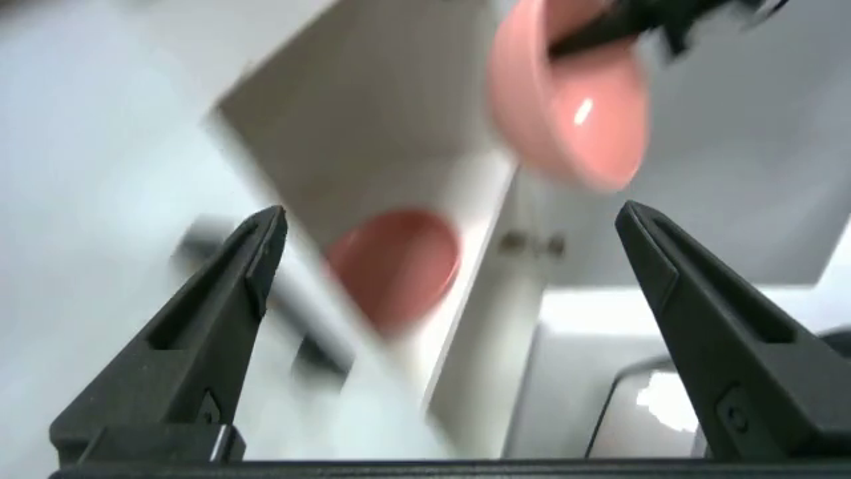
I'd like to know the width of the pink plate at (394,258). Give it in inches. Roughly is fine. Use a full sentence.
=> The width across the pink plate at (394,258) works out to 5 inches.
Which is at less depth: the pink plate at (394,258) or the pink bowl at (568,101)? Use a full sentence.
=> In this photo, of the pink plate at (394,258) and the pink bowl at (568,101), the one closer to the camera is the pink bowl.
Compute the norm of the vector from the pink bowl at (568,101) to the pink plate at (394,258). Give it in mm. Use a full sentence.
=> The pink bowl at (568,101) and the pink plate at (394,258) sit about 239 millimetres from each other.
